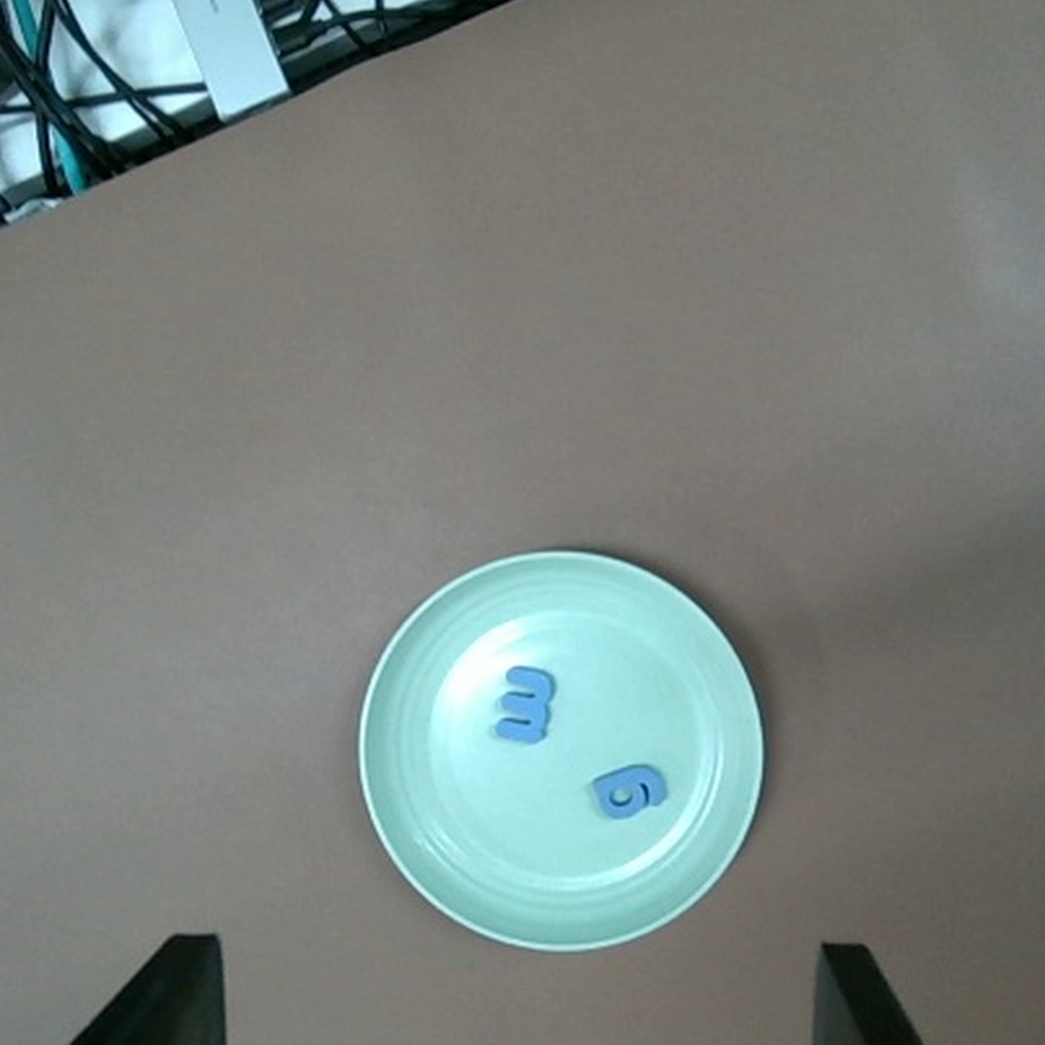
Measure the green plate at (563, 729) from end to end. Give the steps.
Physical span ~ 19.9 cm
Endpoints: (361, 751), (761, 751)
Apparent span = 761 - 361 = 400 px
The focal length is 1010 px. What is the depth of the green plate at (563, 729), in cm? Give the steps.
Distance = focal length * physical span / apparent span = 1010 * 19.9 / 400 = 50.2 cm
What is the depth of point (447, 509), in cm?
51.7
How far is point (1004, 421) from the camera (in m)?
0.50
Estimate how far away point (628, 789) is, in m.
0.51
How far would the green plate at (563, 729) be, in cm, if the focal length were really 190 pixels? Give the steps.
Distance = focal length * physical span / apparent span = 190 * 19.9 / 400 = 9.5 cm
